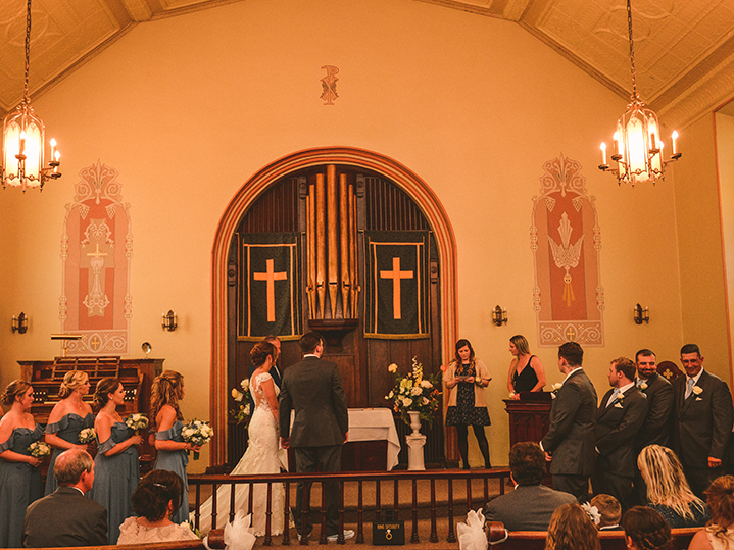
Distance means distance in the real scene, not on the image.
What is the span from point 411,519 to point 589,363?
375 centimetres

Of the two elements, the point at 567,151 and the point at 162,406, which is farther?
the point at 567,151

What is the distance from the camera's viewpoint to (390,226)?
9.43 meters

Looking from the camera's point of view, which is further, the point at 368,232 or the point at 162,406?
the point at 368,232

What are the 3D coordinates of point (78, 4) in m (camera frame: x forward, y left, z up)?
(8.13, 3.18, 2.98)

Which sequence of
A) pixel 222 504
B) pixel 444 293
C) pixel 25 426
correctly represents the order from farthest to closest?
pixel 444 293, pixel 222 504, pixel 25 426

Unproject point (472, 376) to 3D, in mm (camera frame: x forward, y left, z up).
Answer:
(7943, -1113, -1075)

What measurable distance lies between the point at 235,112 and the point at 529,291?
4.18m

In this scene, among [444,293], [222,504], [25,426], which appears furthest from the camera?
[444,293]

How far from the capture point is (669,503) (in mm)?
3678

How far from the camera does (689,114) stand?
877cm

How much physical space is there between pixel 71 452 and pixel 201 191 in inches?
218

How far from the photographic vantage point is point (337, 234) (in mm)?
9158

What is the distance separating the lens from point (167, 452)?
5.30 metres

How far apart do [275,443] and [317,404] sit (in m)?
0.82

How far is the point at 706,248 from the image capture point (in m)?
8.53

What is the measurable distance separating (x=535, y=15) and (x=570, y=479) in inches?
238

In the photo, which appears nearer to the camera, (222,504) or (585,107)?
(222,504)

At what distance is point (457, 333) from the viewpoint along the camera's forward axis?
354 inches

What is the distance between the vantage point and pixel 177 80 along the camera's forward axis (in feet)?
29.9

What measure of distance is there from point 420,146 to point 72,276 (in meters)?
4.46

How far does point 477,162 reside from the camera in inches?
363

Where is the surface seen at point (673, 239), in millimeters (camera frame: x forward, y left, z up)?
(9239, -3732, 434)
